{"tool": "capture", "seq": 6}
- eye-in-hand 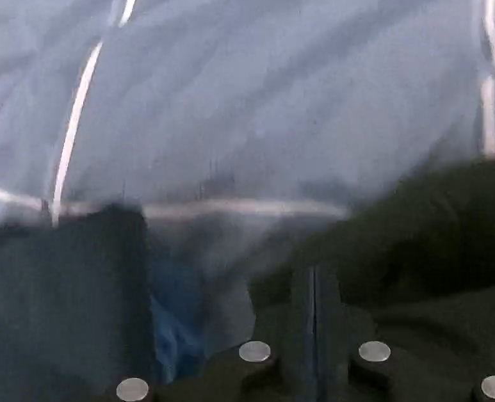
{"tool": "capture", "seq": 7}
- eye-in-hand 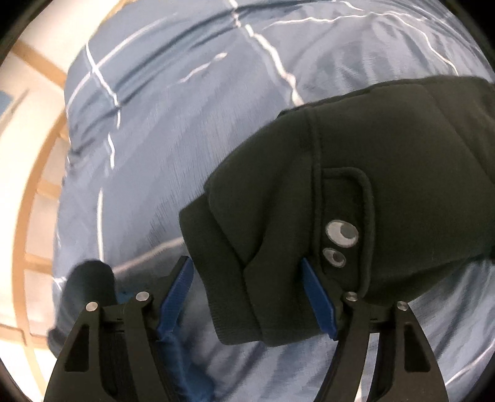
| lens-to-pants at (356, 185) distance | 9 cm |
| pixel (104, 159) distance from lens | 29 cm |
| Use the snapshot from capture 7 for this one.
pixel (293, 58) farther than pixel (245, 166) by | 6 cm |
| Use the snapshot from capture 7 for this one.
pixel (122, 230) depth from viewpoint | 21 cm |
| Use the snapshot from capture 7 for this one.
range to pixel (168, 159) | 20 cm |
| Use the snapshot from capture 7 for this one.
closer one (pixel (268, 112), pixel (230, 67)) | pixel (268, 112) |
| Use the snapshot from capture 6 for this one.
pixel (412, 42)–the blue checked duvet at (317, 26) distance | 7 cm |
